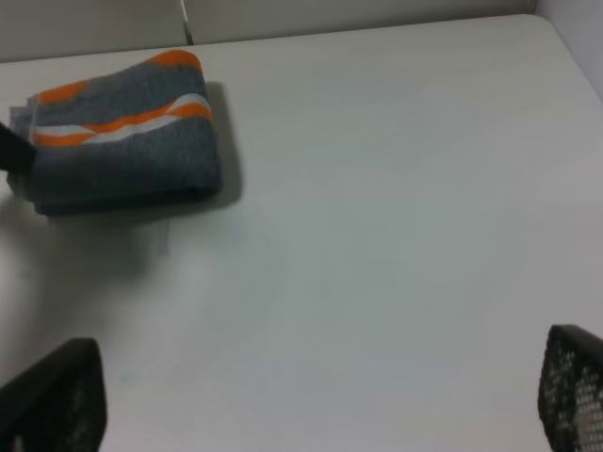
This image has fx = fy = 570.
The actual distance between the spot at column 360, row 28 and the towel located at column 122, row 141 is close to 32 centimetres.
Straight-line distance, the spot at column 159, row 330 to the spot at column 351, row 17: 43 centimetres.
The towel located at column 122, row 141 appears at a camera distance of 50 centimetres.
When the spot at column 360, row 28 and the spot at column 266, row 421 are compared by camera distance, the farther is the spot at column 360, row 28.
